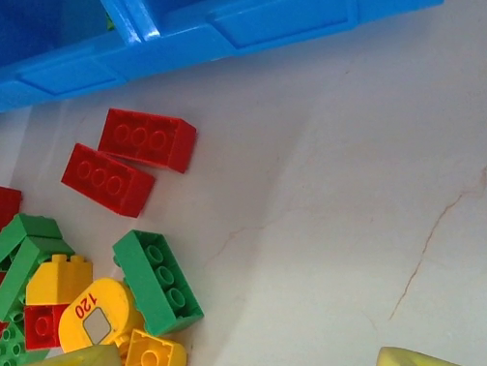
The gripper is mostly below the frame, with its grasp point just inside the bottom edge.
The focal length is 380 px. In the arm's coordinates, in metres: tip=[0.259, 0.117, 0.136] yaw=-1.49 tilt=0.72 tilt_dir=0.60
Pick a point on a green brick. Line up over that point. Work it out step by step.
Green brick: pixel (166, 303)
Where the gripper would land: (340, 320)
Gap right in the image ≈ -0.092 m
Gap up in the image ≈ 0.008 m
Image right, in the arm's axes = (cos(yaw), sin(yaw)) = (cos(-1.49), sin(-1.49)) = (0.081, -0.997)
Image up, in the arm's axes = (-sin(yaw), cos(yaw)) = (0.997, 0.081)
Move = gap right × image right + gap up × image up = -0.092 × (0.081, -0.997) + 0.008 × (0.997, 0.081) = (0.001, 0.092) m
Target = tip + move = (0.259, 0.117) + (0.001, 0.092) = (0.260, 0.209) m
Distance to move = √(0.001² + 0.092²) = 0.092 m
Lined up before the move (within 0.02 m)? 0.092 ≥ 0.02, so no
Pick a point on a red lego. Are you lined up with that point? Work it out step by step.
Red lego: pixel (147, 138)
Where the gripper would land: (340, 320)
Gap right in the image ≈ -0.117 m
Gap up in the image ≈ 0.114 m
Image right, in the arm's axes = (cos(yaw), sin(yaw)) = (cos(-1.49), sin(-1.49)) = (0.081, -0.997)
Image up, in the arm's axes = (-sin(yaw), cos(yaw)) = (0.997, 0.081)
Move = gap right × image right + gap up × image up = -0.117 × (0.081, -0.997) + 0.114 × (0.997, 0.081) = (0.104, 0.126) m
Target = tip + move = (0.259, 0.117) + (0.104, 0.126) = (0.363, 0.243) m
Distance to move = √(0.104² + 0.126²) = 0.163 m
Lined up (within 0.02 m)? 0.163 ≥ 0.02, so no
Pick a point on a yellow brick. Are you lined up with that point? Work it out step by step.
Yellow brick: pixel (59, 279)
Where the gripper would land: (340, 320)
Gap right in the image ≈ -0.181 m
Gap up in the image ≈ 0.022 m
Image right, in the arm's axes = (cos(yaw), sin(yaw)) = (cos(-1.49), sin(-1.49)) = (0.081, -0.997)
Image up, in the arm's axes = (-sin(yaw), cos(yaw)) = (0.997, 0.081)
Move = gap right × image right + gap up × image up = -0.181 × (0.081, -0.997) + 0.022 × (0.997, 0.081) = (0.007, 0.182) m
Target = tip + move = (0.259, 0.117) + (0.007, 0.182) = (0.266, 0.299) m
Distance to move = √(0.007² + 0.182²) = 0.182 m
Lined up (within 0.02 m)? 0.182 ≥ 0.02, so no
